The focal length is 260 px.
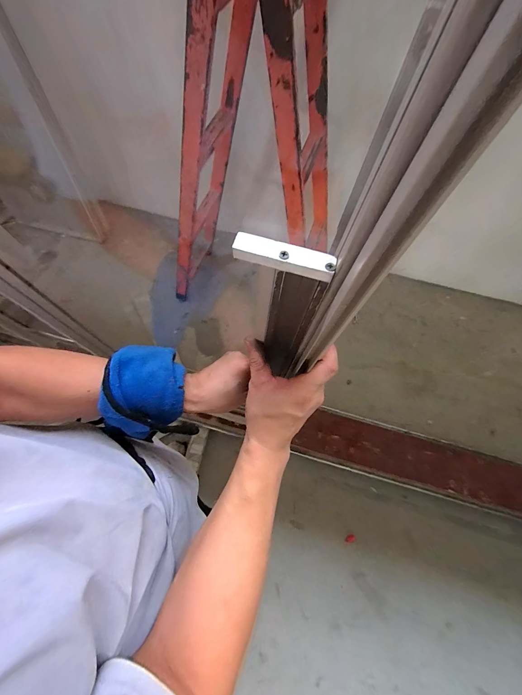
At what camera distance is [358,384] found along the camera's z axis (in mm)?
1665

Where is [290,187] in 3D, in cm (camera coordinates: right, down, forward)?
(8.9, -49.1, 81.2)

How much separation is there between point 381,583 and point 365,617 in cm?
14.7

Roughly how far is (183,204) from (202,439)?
3.463 feet

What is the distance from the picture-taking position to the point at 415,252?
77.90 inches

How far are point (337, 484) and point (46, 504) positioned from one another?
1340 mm

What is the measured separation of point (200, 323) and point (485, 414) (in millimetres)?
1809

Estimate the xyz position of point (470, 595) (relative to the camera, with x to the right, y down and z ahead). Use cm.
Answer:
(101.2, 120.0, 127.8)

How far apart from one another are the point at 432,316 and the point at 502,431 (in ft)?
2.586

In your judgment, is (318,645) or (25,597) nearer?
(25,597)

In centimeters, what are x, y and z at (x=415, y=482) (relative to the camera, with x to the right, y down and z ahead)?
(71.1, 62.6, 122.3)

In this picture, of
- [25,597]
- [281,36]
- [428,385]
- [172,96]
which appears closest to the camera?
[25,597]

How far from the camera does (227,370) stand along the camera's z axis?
1.215 ft

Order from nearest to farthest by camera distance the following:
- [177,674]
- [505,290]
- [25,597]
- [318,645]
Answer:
[25,597] → [177,674] → [318,645] → [505,290]

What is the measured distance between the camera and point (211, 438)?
4.334 feet

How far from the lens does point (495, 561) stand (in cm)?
138.6

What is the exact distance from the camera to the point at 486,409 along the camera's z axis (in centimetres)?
158.1

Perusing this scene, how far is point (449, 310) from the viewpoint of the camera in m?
1.799

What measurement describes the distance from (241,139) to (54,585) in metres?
1.415

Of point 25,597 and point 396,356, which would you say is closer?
point 25,597

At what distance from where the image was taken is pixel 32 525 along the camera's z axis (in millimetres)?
209

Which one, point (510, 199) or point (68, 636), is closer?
point (68, 636)

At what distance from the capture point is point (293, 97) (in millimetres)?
642
